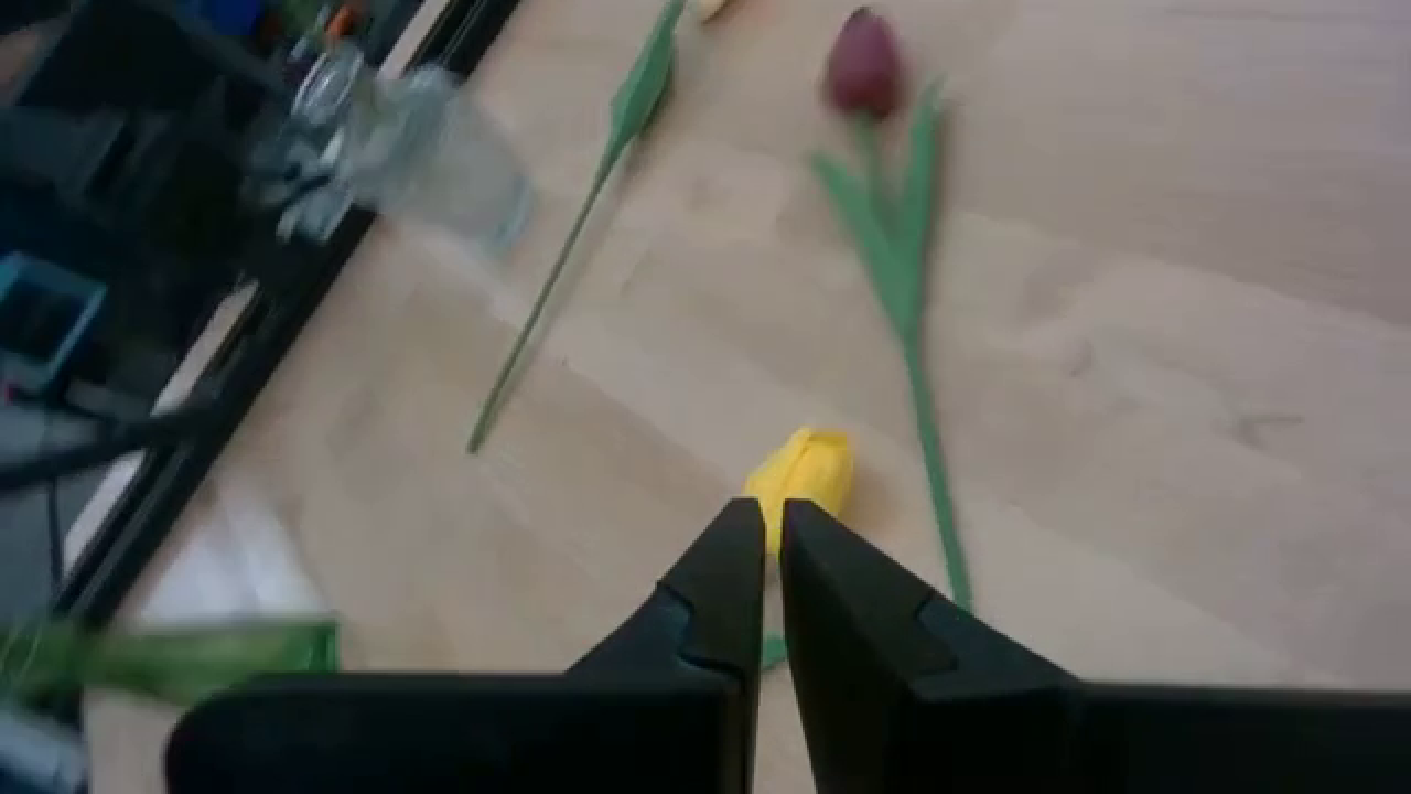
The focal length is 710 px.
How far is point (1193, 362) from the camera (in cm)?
21.5
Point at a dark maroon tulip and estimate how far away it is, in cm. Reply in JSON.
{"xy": [865, 58], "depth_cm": 30.0}
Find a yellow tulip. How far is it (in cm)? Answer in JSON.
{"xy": [805, 473], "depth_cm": 23.4}
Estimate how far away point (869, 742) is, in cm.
6.6
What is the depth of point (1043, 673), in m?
0.059
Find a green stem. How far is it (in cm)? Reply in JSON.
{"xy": [922, 404], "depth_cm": 25.6}
